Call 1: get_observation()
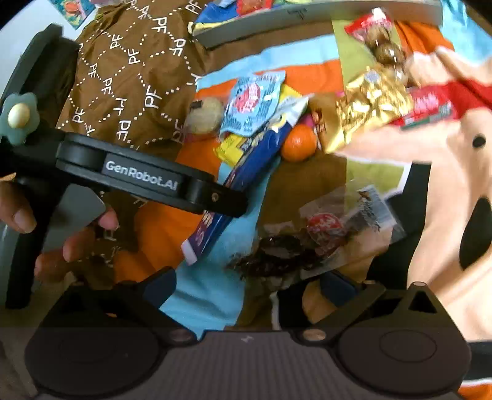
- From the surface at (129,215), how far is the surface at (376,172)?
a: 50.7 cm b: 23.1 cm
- b
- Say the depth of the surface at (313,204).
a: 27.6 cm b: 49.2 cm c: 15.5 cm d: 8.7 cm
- c
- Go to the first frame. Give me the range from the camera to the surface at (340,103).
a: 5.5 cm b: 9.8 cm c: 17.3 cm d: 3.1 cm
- c
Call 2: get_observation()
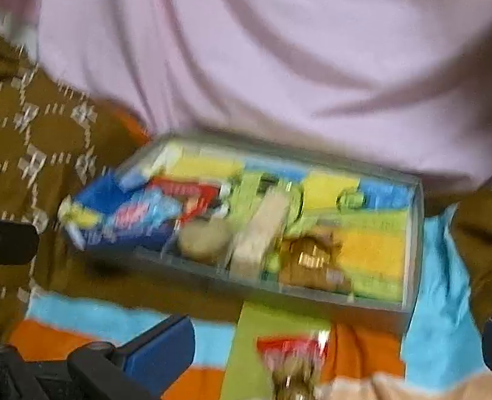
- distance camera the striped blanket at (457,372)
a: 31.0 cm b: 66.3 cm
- a
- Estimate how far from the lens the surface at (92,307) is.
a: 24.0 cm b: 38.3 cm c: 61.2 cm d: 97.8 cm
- b
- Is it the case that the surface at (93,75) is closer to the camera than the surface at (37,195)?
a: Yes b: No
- b
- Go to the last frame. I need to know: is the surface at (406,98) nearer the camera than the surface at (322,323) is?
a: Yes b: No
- b
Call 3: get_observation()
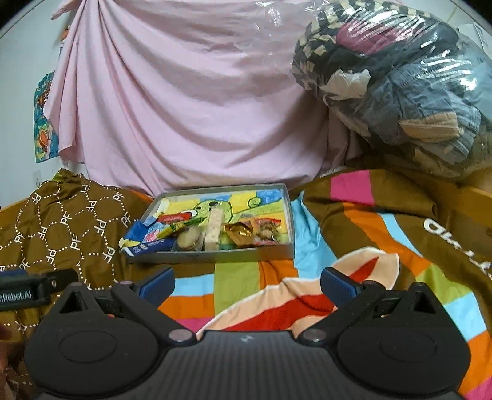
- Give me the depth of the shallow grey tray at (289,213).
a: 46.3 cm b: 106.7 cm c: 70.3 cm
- a
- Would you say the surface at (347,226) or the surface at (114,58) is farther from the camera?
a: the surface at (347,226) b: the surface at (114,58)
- b
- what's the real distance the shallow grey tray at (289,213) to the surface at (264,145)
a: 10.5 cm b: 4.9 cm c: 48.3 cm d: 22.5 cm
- d
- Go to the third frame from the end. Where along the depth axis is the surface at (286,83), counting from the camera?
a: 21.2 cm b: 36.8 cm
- a
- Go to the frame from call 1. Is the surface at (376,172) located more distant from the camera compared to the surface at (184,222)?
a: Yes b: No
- b
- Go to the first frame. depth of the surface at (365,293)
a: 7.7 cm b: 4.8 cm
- a
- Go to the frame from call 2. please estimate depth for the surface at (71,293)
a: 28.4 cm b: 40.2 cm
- b
